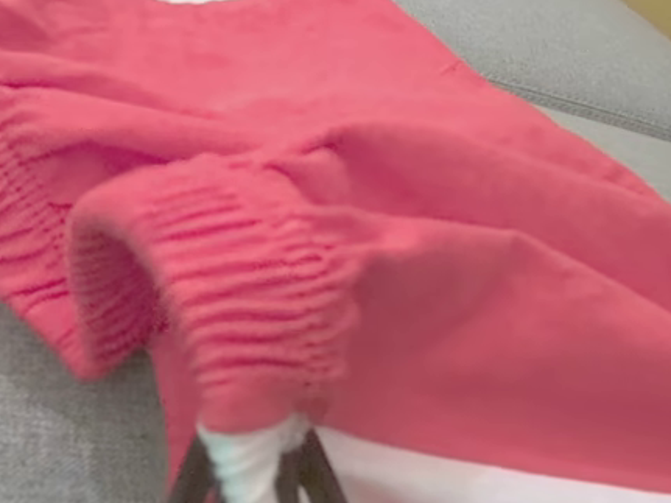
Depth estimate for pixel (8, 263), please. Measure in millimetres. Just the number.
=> 132
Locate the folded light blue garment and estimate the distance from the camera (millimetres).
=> not visible
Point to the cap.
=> no cap visible
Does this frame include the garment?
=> yes
